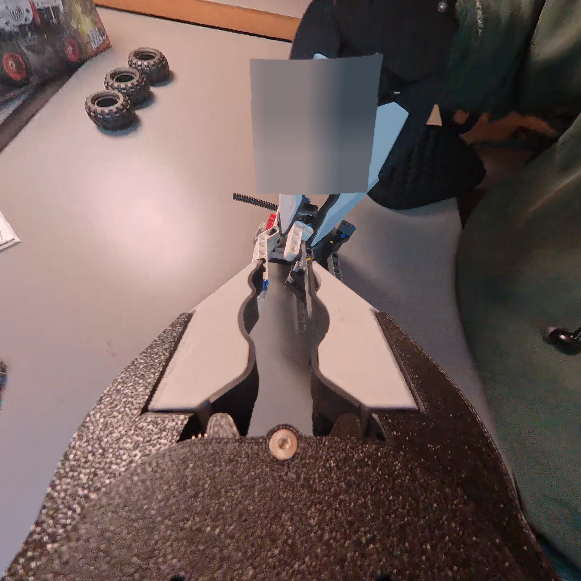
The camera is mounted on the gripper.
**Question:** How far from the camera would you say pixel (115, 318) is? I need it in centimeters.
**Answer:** Looks like 22.9cm.

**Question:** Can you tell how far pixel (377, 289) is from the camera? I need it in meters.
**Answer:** It's about 0.264m away.

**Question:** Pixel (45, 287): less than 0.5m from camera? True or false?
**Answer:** true

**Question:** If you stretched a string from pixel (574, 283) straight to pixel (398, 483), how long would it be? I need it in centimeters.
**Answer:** Around 22.2cm, point to point.

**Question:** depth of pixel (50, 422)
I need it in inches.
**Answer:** It's roughly 7.6in from the lens.

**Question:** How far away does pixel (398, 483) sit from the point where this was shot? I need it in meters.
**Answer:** It's roughly 0.046m from the lens.

